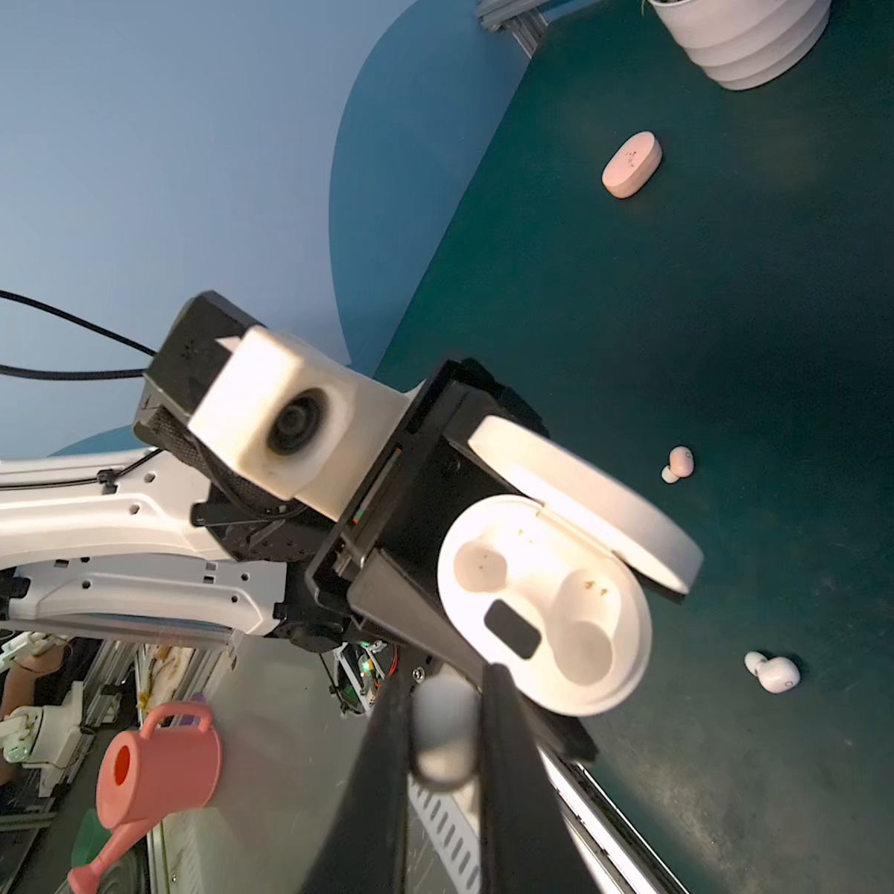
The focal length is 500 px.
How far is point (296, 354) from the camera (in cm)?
11.7
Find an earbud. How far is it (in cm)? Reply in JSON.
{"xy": [777, 672], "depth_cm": 29.5}
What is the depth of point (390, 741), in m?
0.076
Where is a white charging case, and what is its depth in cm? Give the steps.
Location: (539, 588)
Opposite edges: (455, 522), (651, 633)
Apparent size = sqrt((651 - 455)^2 + (633 - 522)^2) = 225 px
True size ≈ 5.6 cm
Depth = focal length * true size / apparent size = 500 * 5.6 / 225 = 12.4 cm
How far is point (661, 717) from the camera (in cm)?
33.9
